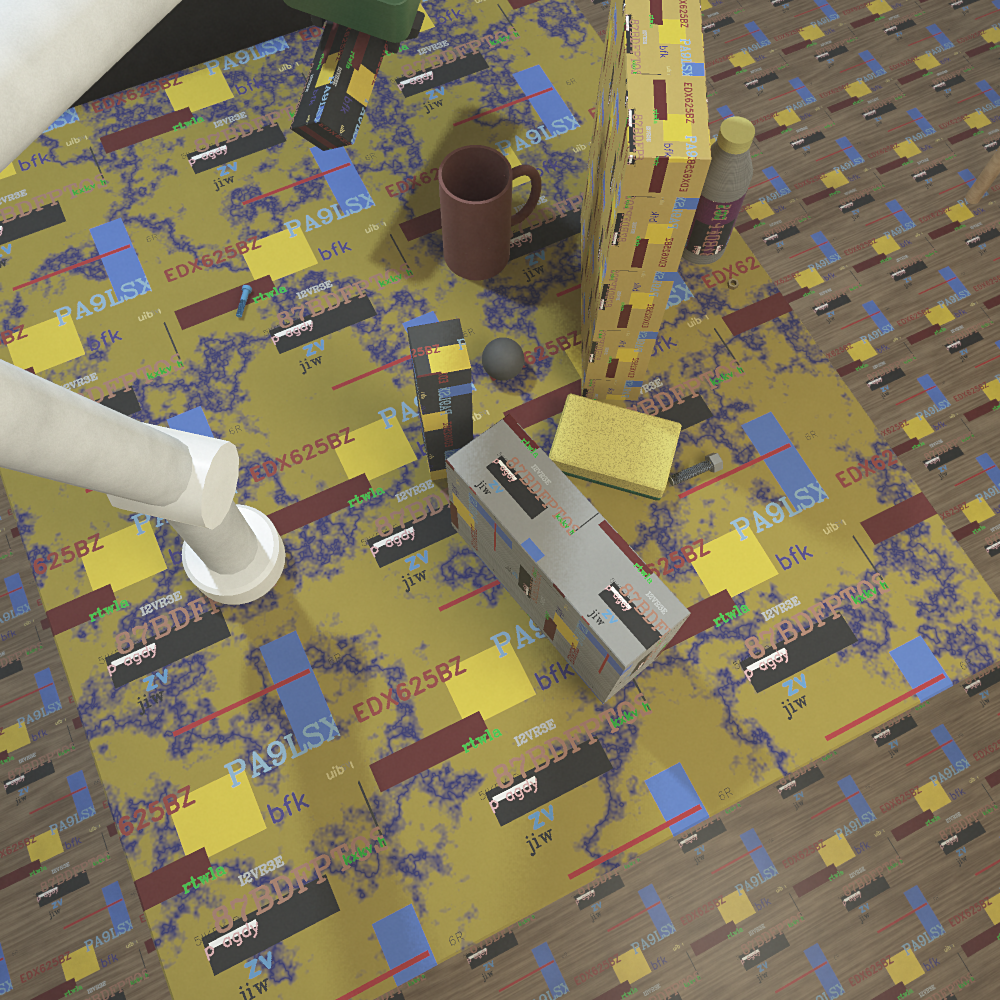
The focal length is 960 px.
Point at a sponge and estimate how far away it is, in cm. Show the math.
Location: (615, 446)
Edge pixels: (556, 431), (671, 462)
Span in pixels = √((671 − 556)² + (462 − 431)²) = 119 px
True span ≈ 10.6 cm
Distance = focal length × true span ÷ span in pixels = 960 × 10.6 ÷ 119 = 85.5 cm
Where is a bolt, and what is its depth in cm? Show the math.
Location: (697, 469)
Edge pixels: (669, 480), (721, 459)
Span in pixels = √((721 − 669)² + (480 − 459)²) = 56 px
True span ≈ 5.1 cm
Distance = focal length × true span ÷ span in pixels = 960 × 5.1 ÷ 56 = 87.4 cm
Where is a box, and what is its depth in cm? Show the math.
Location: (442, 390)
Edge pixels: (418, 403), (471, 395)
Span in pixels = √((471 − 418)² + (403 − 395)²) = 54 px
True span ≈ 4.1 cm
Distance = focal length × true span ÷ span in pixels = 960 × 4.1 ÷ 54 = 72.9 cm
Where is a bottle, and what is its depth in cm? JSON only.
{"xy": [721, 192], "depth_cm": 86.5}
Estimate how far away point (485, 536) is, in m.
0.773
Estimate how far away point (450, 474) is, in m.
0.740
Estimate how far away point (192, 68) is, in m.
1.054
